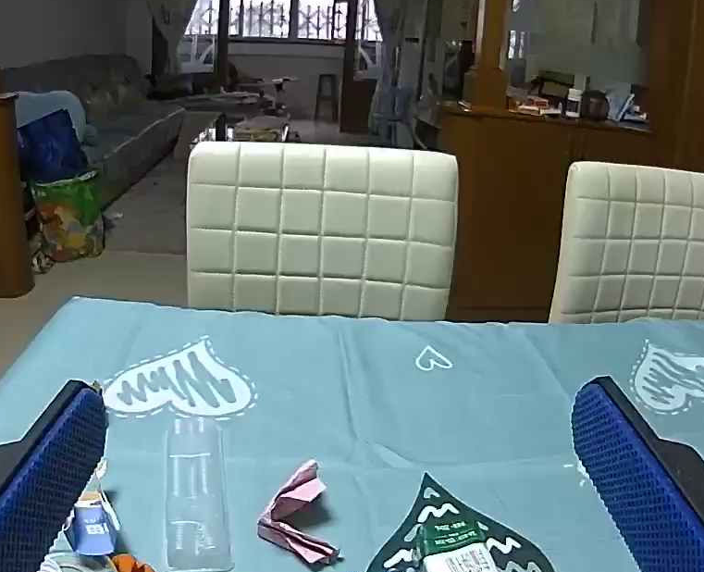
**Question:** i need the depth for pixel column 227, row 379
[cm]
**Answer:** Around 60.7 cm.

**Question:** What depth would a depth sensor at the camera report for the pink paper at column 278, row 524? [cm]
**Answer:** I'd say 39.7 cm.

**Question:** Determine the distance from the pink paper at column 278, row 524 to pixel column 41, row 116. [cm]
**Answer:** About 280.5 cm.

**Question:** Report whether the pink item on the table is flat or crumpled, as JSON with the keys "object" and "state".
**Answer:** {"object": "pink item", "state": "crumpled"}

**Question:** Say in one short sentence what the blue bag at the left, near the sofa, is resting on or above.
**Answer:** The blue bag is on top of a colourful green patterned bag.

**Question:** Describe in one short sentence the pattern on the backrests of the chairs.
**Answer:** The cream backrests have a grid of stitched squares.

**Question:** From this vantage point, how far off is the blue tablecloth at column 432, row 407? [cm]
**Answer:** 58.8 cm.

